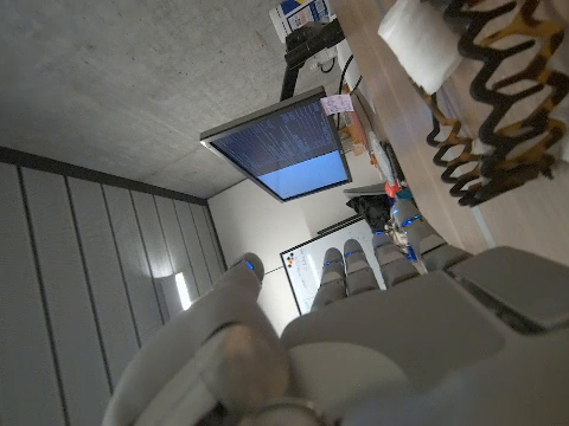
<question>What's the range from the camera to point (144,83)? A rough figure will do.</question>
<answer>1.8 metres</answer>
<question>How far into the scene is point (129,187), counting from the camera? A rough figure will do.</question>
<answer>2.8 metres</answer>
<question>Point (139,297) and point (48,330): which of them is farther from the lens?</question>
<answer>Point (139,297)</answer>
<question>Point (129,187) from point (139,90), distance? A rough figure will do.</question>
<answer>1.2 metres</answer>
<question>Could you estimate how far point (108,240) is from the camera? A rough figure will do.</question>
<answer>2.4 metres</answer>
